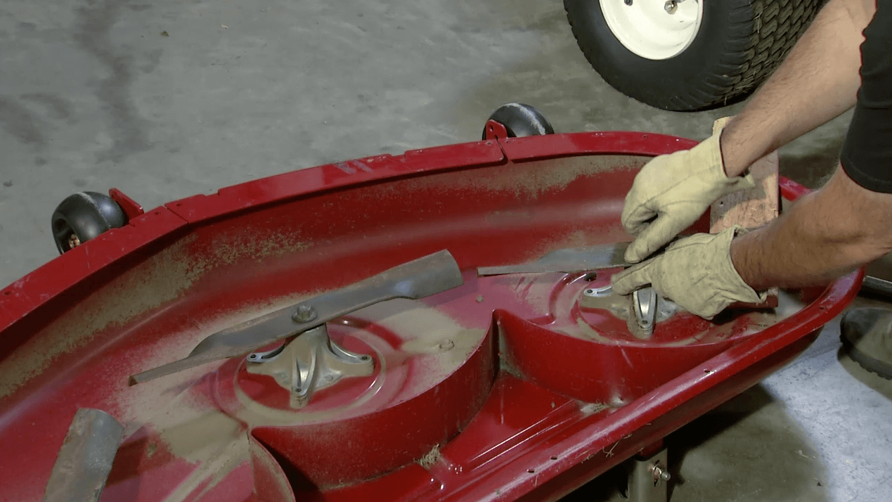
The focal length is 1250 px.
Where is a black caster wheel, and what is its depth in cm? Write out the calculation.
Position in the image: (85, 219)
Opposite edges: (53, 232), (118, 205)
Apparent span = sqrt((118 - 53)**2 + (232 - 205)**2) = 70 px
Real span ~ 10.2 cm
Distance from the camera = focal length * real span / apparent span = 1250 * 10.2 / 70 = 182.1 cm
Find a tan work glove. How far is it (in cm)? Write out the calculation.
Position in the image: (693, 275)
Opposite edges: (614, 275), (766, 295)
Apparent span = sqrt((766 - 614)**2 + (295 - 275)**2) = 153 px
Real span ~ 18.9 cm
Distance from the camera = focal length * real span / apparent span = 1250 * 18.9 / 153 = 154.4 cm
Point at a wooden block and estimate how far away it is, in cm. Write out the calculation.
Position in the image: (752, 209)
Opposite edges: (741, 306), (759, 159)
Apparent span = sqrt((759 - 741)**2 + (306 - 159)**2) = 148 px
Real span ~ 20.4 cm
Distance from the camera = focal length * real span / apparent span = 1250 * 20.4 / 148 = 172.3 cm
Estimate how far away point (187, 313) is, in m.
1.721
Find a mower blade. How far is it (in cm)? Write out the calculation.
Position in the image: (320, 311)
Opposite edges: (130, 378), (457, 263)
Apparent span = sqrt((457 - 130)**2 + (378 - 263)**2) = 347 px
Real span ~ 43.7 cm
Distance from the camera = focal length * real span / apparent span = 1250 * 43.7 / 347 = 157.4 cm
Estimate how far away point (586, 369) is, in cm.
161.9
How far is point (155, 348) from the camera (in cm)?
167.4
